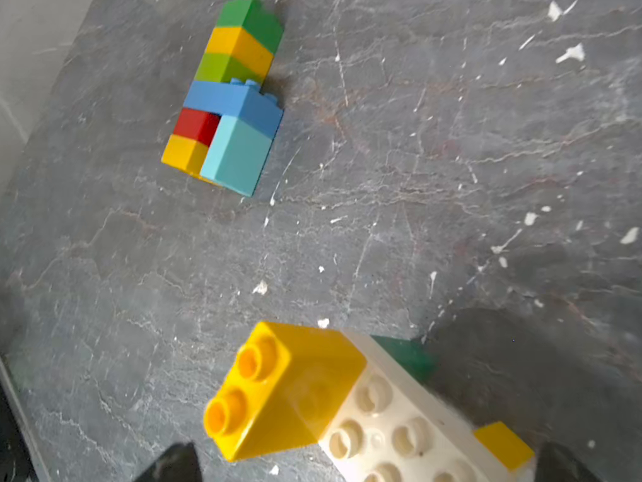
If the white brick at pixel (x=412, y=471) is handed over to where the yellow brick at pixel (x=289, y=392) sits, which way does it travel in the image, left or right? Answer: left
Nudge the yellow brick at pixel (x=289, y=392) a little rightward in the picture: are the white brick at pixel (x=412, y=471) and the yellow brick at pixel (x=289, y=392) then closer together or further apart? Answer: closer together
